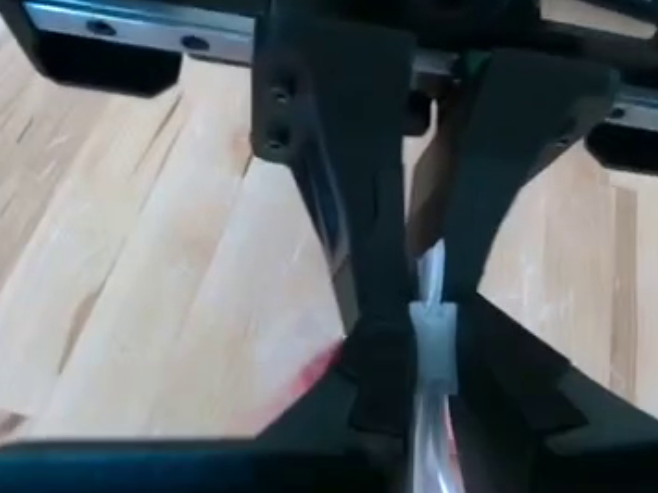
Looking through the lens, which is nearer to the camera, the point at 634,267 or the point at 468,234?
the point at 468,234

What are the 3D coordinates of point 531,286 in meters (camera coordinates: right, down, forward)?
(0.113, 0.022, 0.331)

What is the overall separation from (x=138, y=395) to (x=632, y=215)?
0.298 m

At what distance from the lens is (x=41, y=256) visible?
1.005 ft

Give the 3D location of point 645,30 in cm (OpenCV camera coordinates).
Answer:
(23.9, -16.3, 43.0)

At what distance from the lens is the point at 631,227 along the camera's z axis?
356 millimetres

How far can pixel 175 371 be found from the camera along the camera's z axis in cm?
29.1

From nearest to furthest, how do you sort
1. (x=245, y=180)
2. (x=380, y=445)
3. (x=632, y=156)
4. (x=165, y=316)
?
(x=380, y=445)
(x=632, y=156)
(x=165, y=316)
(x=245, y=180)

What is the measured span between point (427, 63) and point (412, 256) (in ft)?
0.150

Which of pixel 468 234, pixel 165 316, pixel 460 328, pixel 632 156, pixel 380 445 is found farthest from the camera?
pixel 165 316

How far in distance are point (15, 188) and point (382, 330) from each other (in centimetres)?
29.1

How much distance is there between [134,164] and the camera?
334 mm

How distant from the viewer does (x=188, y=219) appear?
0.324m

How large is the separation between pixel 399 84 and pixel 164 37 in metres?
0.057

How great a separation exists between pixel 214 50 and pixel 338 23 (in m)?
0.040

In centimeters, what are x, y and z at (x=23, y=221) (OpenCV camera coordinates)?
(-15.3, -1.3, 31.3)

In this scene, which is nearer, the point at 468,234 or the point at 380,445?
the point at 380,445

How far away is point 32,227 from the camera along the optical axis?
0.312m

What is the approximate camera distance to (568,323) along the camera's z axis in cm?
32.4

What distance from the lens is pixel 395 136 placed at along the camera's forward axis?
0.386 ft

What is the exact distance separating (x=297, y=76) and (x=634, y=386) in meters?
0.278

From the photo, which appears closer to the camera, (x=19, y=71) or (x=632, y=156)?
(x=632, y=156)

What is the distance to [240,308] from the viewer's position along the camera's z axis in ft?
1.006
